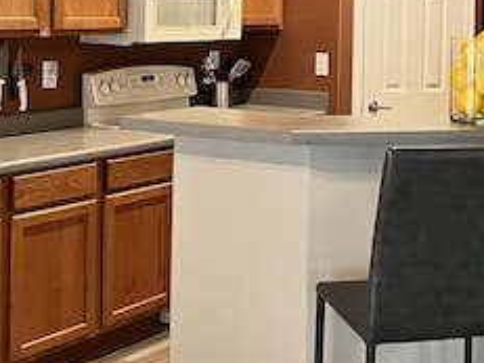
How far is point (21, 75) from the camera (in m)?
4.539
